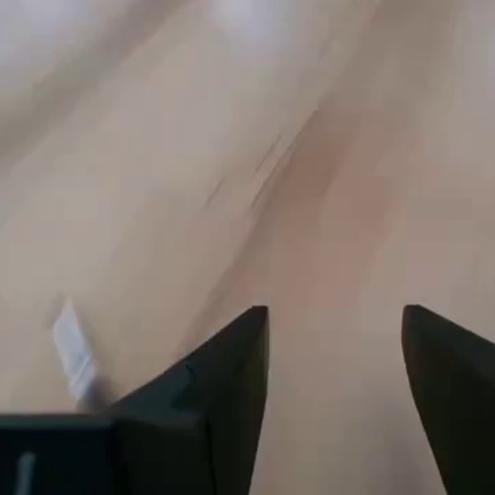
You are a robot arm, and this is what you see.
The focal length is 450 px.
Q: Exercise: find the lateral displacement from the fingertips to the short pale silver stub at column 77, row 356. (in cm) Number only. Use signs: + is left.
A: 7.7
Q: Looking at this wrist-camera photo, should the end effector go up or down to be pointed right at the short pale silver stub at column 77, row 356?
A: down
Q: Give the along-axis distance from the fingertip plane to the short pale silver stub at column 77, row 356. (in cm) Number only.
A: 1.8
